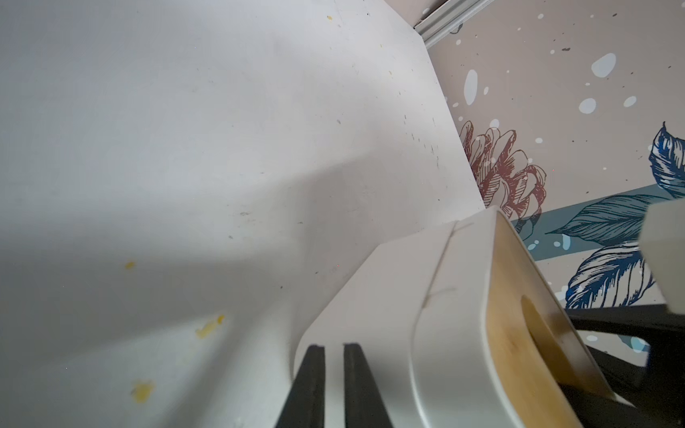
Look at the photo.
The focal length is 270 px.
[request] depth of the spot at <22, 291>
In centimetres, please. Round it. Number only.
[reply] 7
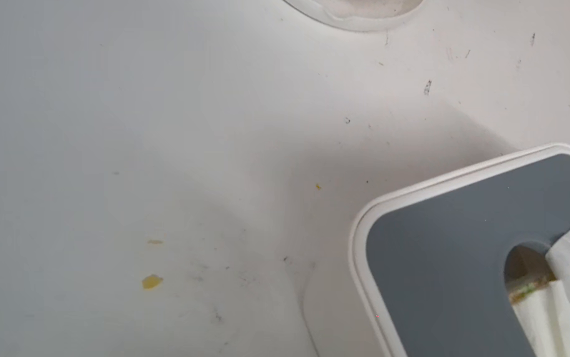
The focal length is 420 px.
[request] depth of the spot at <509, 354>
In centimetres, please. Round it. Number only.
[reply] 11
